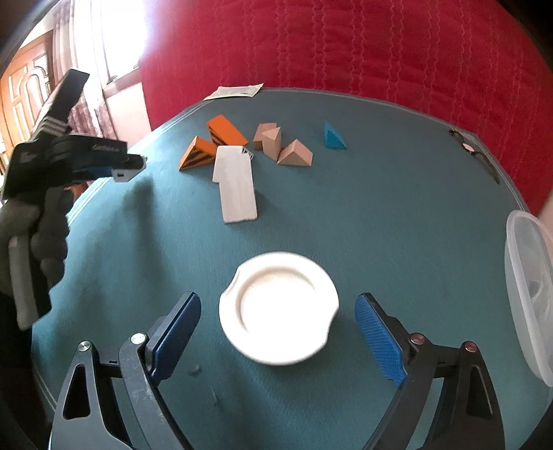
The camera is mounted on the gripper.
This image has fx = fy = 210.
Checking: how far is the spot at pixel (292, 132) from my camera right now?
0.291 metres
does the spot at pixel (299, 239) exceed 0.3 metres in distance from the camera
nope
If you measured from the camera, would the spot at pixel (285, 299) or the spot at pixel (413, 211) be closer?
the spot at pixel (285, 299)
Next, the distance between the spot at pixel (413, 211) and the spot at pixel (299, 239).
0.120 metres
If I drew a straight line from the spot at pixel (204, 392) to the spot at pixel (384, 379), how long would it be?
0.108 metres
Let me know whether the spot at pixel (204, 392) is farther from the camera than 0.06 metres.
yep
